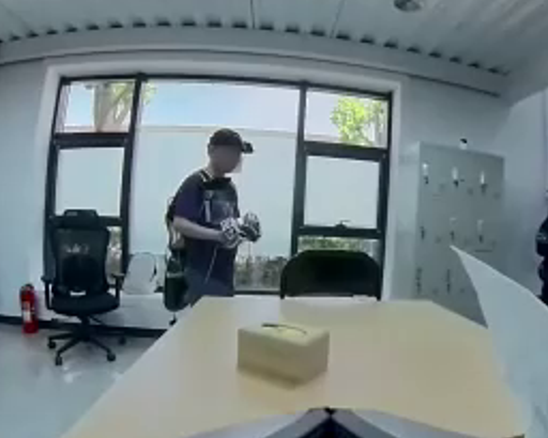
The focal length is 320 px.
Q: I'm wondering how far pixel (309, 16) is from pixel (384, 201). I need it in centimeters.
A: 173 cm
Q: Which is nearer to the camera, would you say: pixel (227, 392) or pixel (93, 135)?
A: pixel (227, 392)
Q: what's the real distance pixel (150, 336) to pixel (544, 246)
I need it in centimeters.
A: 348 cm
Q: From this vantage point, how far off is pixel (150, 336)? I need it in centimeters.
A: 256 cm
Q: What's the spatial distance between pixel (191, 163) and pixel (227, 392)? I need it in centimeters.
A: 264 cm
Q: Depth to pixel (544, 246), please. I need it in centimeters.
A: 219 cm
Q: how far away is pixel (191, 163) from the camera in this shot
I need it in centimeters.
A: 290 cm
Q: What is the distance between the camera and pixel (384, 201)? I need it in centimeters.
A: 291 cm
